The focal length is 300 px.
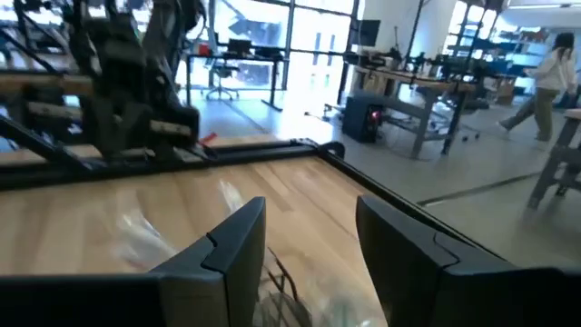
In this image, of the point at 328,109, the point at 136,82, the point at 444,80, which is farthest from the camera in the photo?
the point at 328,109

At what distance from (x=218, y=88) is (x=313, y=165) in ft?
13.106

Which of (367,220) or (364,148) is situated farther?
(364,148)

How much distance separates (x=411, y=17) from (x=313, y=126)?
191.6 cm

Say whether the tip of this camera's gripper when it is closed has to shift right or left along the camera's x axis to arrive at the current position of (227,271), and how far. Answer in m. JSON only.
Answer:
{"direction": "left", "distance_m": 0.023}

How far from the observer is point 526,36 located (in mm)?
4007

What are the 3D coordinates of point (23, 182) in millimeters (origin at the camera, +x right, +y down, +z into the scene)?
(-429, 35, 472)

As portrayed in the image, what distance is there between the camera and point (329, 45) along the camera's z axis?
4.898m

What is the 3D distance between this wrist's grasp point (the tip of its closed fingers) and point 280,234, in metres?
0.344

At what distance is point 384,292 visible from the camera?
85 mm

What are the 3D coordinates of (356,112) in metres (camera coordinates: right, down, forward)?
(0.807, -0.581, 3.533)

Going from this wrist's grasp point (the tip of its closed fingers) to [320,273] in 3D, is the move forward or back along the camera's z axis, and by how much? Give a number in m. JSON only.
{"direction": "forward", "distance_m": 0.265}

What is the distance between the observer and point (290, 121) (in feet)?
12.871

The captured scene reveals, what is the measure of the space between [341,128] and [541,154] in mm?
2644

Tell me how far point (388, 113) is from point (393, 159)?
763 mm

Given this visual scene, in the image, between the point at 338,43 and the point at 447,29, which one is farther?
the point at 338,43

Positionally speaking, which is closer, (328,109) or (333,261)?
(333,261)

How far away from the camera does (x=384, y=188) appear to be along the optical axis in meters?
0.581

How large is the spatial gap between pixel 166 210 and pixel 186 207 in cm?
3.0

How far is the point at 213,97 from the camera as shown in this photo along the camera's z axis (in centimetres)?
454.1

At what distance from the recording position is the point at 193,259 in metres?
0.062

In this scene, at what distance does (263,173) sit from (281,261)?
0.259m

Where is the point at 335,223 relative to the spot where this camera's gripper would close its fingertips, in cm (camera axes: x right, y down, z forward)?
(6.6, 8.4, 37.4)

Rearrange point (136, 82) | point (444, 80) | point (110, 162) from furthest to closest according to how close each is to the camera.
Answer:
point (444, 80) > point (110, 162) > point (136, 82)

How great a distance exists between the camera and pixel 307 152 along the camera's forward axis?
734 mm

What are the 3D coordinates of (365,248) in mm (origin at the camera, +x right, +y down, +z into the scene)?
(25, 29, 98)

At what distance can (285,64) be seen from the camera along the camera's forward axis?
4.761 meters
